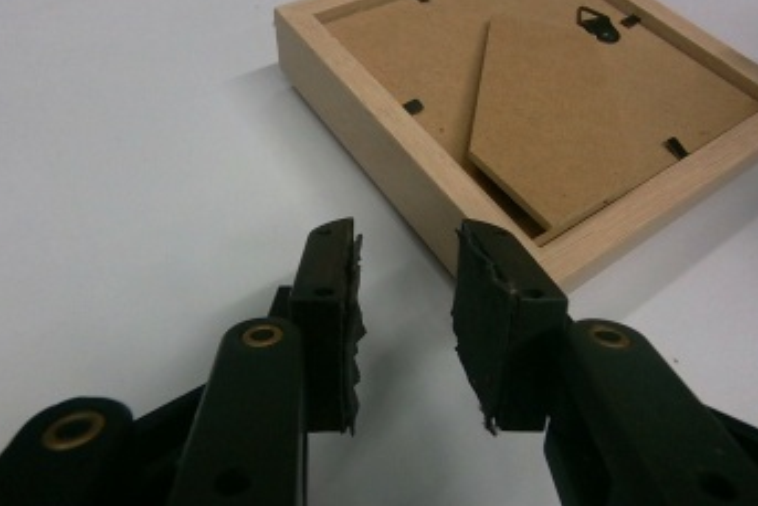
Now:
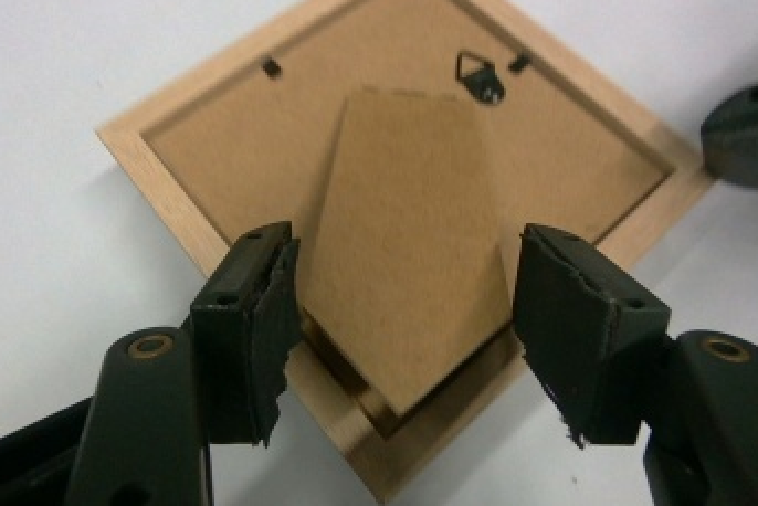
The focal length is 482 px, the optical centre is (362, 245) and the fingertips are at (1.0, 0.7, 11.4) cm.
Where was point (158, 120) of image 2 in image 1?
[329, 10]
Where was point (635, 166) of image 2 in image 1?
[738, 97]
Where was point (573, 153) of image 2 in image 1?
[682, 82]
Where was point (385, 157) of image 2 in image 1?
[526, 63]
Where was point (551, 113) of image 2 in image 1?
[660, 55]
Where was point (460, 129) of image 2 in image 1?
[585, 53]
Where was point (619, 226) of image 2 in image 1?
[728, 132]
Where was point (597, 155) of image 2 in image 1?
[703, 86]
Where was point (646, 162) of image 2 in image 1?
[747, 96]
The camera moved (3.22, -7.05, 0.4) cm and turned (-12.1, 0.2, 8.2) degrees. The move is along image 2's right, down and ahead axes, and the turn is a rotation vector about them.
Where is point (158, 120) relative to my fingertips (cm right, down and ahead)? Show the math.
Same point in image 1: (329, 10)
Lens distortion: small
Without the rotation = (329, 10) rotated by (12.1, -0.2, -8.2) degrees = (277, -124)
Parallax in y = -124 - 120 = -244 px
Pixels from centre = -124 - 245 = -369 px
Depth = (focal length · move down - pixels from centre · move ahead) / parallax = (482 · (-7.05) - (-369) · 0.4) / (-244) = (-3398.1 - (-147.6)) / (-244) = -3250.5 / (-244) = 13.3 cm
Right of the camera = (x - centre x) · depth / focal length = (158 - 362) · 13.3 / 482 = -5.6 cm
Down from the camera = (y - centre y) · depth / focal length = (120 - 245) · 13.3 / 482 = -3.4 cm
From the fingertips = (right, down, depth) - fingertips = (-5.6, -3.4, 13.3) - (1.0, 0.7, 11.4) = (-6.6, -4.1, 1.9) cm
Between the fingers? no
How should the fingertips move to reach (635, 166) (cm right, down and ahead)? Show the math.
Same point in image 1: (738, 97)
Lens distortion: small
Without the rotation = (738, 97) rotated by (12.1, -0.2, -8.2) degrees = (740, -83)
Parallax in y = -83 - 166 = -249 px
Pixels from centre = -83 - 245 = -328 px
Depth = (focal length · move down - pixels from centre · move ahead) / parallax = (482 · (-7.05) - (-328) · 0.4) / (-249) = (-3398.1 - (-131.2)) / (-249) = -3266.9 / (-249) = 13.1 cm
Right of the camera = (x - centre x) · depth / focal length = (635 - 362) · 13.1 / 482 = 7.4 cm
Down from the camera = (y - centre y) · depth / focal length = (166 - 245) · 13.1 / 482 = -2.1 cm
From the fingertips = (right, down, depth) - fingertips = (7.4, -2.1, 13.1) - (1.0, 0.7, 11.4) = (6.4, -2.8, 1.7) cm
Between the fingers? no
